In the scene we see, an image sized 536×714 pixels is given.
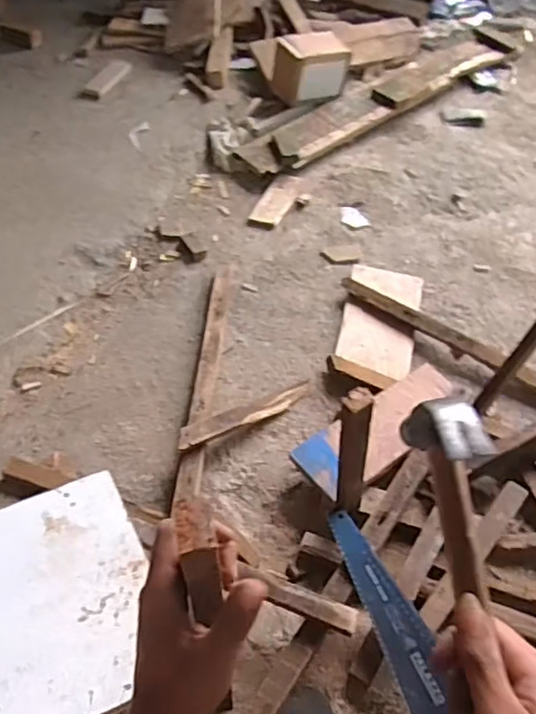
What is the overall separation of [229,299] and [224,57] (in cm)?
79.4

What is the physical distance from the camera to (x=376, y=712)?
0.732 meters

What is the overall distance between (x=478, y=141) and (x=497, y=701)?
1.456 m

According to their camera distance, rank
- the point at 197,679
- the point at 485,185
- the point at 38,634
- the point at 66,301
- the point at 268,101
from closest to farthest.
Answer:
1. the point at 197,679
2. the point at 38,634
3. the point at 66,301
4. the point at 485,185
5. the point at 268,101

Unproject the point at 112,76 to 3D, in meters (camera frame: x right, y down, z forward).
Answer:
(-0.394, -0.710, 1.640)

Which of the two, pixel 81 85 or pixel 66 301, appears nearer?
pixel 66 301

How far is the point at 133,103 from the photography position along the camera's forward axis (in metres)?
1.566

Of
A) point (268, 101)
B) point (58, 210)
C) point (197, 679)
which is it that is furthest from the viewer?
point (268, 101)

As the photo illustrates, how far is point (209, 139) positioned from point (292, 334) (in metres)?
0.590

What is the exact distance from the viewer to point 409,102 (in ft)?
5.153

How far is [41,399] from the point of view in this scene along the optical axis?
3.364 ft

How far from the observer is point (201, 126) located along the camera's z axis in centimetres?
150.2

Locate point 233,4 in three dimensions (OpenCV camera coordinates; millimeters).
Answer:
(-91, -925, 1716)

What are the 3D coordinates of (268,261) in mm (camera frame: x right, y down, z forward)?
(2, -188, 1260)

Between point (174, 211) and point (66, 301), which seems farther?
point (174, 211)

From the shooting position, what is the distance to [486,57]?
173.2 cm

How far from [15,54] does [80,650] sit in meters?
1.655

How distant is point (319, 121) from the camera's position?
4.957ft

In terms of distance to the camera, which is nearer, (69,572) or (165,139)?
(69,572)

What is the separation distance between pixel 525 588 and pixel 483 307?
54.8 cm

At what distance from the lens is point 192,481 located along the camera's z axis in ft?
2.949

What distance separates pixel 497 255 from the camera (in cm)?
128.7

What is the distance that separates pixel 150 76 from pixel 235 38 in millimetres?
247
